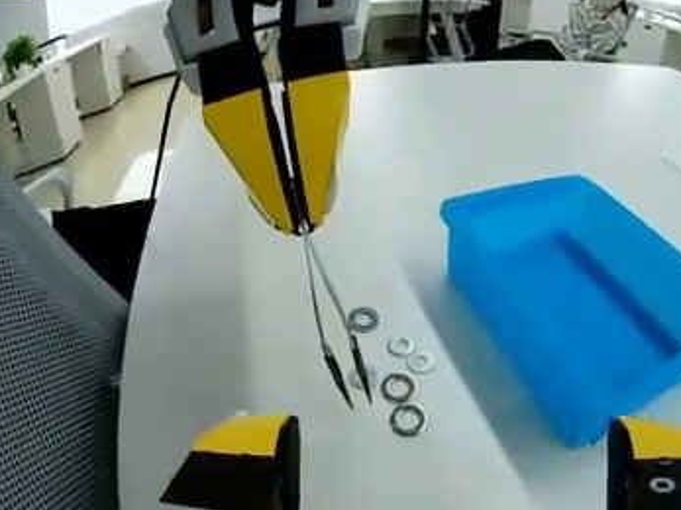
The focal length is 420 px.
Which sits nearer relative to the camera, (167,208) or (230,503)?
(230,503)

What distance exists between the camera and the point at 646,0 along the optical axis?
3237 millimetres

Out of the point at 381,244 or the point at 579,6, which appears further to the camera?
the point at 579,6

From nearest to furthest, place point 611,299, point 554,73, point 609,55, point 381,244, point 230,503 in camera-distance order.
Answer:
point 230,503 < point 611,299 < point 381,244 < point 554,73 < point 609,55

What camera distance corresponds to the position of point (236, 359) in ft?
0.796

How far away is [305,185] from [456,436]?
0.143m

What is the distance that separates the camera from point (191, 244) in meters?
0.340

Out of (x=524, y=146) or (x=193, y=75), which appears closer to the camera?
(x=193, y=75)

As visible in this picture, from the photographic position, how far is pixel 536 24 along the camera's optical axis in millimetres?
3496

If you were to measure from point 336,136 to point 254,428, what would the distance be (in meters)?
0.109

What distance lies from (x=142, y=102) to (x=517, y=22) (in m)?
3.961

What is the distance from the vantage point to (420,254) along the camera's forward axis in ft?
0.977

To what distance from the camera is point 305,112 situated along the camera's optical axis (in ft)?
0.408

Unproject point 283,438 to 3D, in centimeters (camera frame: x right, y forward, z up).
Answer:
(-2.4, 14.2, -6.6)

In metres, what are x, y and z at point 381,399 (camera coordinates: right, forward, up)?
(0.019, 0.211, -0.077)

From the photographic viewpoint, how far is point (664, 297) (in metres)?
0.198

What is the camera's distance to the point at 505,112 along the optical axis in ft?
1.655

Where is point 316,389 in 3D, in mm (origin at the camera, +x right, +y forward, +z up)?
(-16, 221, -73)

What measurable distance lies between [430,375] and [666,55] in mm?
3200

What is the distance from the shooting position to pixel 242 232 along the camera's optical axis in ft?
1.133

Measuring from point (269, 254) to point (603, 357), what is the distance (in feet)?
0.801

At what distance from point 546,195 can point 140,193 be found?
2.193m

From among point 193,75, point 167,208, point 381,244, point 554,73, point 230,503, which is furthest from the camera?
point 554,73
